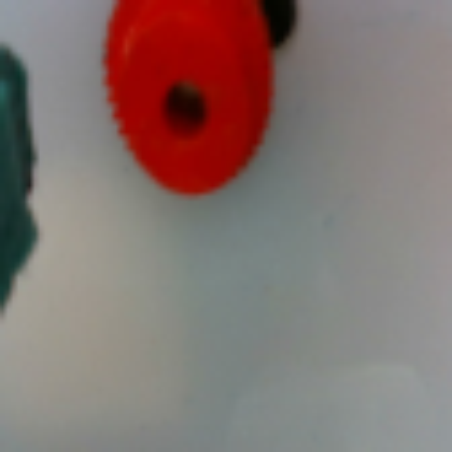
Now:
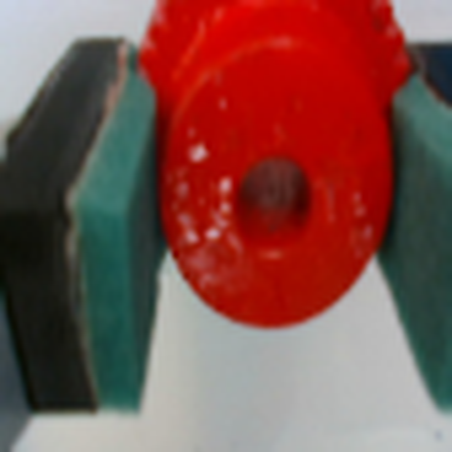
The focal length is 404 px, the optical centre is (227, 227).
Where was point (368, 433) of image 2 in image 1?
out of view
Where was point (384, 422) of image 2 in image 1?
out of view
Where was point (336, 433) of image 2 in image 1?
out of view
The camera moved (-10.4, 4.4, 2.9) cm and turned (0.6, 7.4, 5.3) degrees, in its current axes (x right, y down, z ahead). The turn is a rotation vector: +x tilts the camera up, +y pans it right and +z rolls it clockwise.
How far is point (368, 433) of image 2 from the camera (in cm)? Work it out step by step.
In image 1: out of view, so can't triangulate
Depth ≈ 33.6 cm
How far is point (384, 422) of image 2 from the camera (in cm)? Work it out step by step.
In image 1: out of view, so can't triangulate
Depth ≈ 33.3 cm
